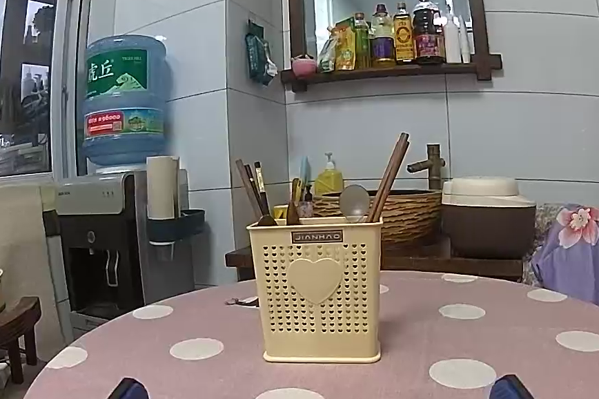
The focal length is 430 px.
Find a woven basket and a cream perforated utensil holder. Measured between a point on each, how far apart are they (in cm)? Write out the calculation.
Woven basket: pixel (412, 214), depth ≈ 106.1 cm
Cream perforated utensil holder: pixel (316, 270), depth ≈ 44.1 cm
Difference in the image plane ≈ 27.1 cm
Depth difference = 106.1 - 44.1 = 62.0 cm
Distance = √(difference in the image plane² + depth difference²) = √(27.1² + 62.0²) = 67.7 cm
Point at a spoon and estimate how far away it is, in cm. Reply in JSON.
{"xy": [354, 201], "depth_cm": 48.4}
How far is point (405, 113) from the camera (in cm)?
137.9
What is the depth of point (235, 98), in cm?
120.1
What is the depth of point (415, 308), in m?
0.633
